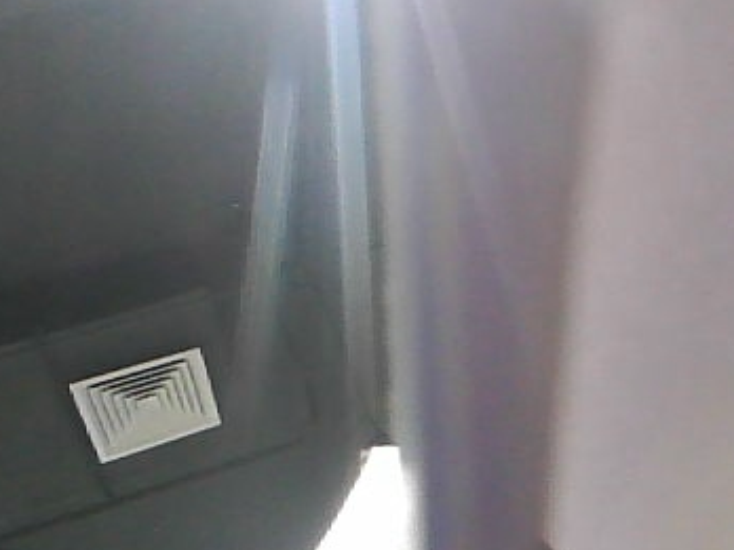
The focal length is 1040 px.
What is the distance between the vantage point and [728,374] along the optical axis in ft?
0.386

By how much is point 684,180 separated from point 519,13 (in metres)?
0.069

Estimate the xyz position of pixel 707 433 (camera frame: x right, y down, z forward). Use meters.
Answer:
(0.038, 0.018, 0.117)

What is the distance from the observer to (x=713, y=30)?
0.131 m

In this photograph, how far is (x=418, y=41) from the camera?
0.061 metres

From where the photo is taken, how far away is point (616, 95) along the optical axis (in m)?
0.132

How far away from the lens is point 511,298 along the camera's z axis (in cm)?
11.2

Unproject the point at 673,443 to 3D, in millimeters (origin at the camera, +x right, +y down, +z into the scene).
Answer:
(34, 19, 116)

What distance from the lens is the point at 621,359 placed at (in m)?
0.120

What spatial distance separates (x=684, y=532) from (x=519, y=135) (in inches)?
2.25

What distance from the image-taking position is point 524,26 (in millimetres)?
66

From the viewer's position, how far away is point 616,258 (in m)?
0.131

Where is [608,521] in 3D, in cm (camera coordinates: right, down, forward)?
(2.6, 2.6, 11.1)

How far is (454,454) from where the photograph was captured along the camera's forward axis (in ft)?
1.078

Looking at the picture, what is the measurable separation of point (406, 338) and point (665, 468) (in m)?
0.037
